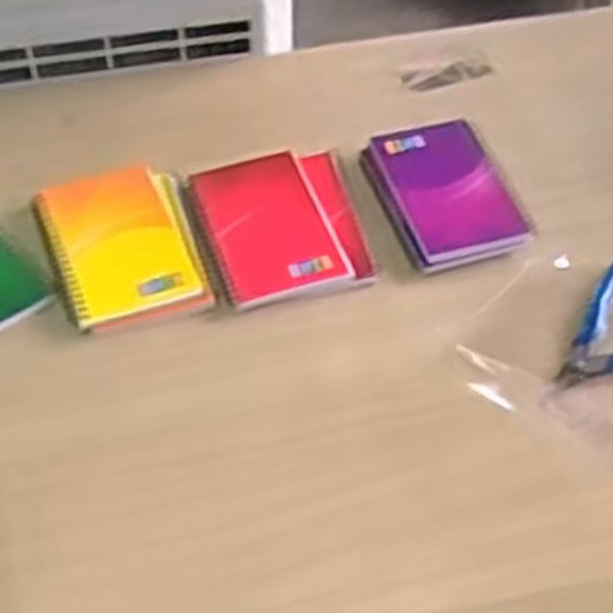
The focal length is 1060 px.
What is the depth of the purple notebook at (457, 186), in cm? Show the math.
Edges: (410, 128), (480, 260)
Physical size ≈ 11.0 cm
Apparent size = sqrt((480 - 410)^2 + (260 - 128)^2) = 149 px
Depth = focal length * physical size / apparent size = 1060 * 11.0 / 149 = 78.3 cm
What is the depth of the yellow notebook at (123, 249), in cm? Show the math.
Edges: (97, 174), (144, 319)
Physical size ≈ 10.3 cm
Apparent size = sqrt((144 - 97)^2 + (319 - 174)^2) = 152 px
Depth = focal length * physical size / apparent size = 1060 * 10.3 / 152 = 71.8 cm
